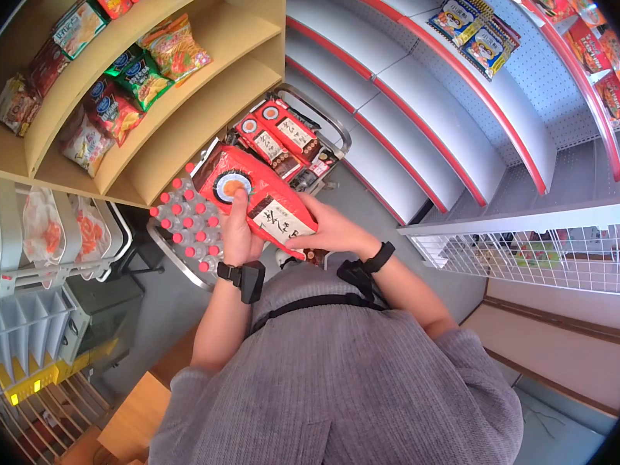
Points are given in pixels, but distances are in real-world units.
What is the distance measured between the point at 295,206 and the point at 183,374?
348 mm

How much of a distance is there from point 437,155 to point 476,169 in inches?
11.41

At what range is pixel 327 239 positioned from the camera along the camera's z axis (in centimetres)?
41.6

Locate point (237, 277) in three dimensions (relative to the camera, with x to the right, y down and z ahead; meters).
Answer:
(-0.118, 0.074, 0.374)

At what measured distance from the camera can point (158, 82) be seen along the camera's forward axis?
0.497 metres

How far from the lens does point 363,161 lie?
1.391m

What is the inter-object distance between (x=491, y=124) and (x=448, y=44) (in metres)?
0.523

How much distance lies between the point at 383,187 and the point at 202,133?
3.504ft

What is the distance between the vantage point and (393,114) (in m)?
1.069

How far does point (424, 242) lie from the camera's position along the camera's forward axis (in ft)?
4.561

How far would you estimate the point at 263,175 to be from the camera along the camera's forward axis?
13.88 inches

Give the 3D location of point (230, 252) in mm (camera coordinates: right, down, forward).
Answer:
(-132, 33, 384)

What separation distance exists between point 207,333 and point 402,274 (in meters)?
0.353

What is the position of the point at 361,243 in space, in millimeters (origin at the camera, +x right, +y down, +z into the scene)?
(88, 19, 406)

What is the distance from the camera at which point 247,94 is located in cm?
87.3

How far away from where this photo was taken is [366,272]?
1.385 feet

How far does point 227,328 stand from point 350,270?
24.2cm

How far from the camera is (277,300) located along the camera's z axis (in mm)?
430
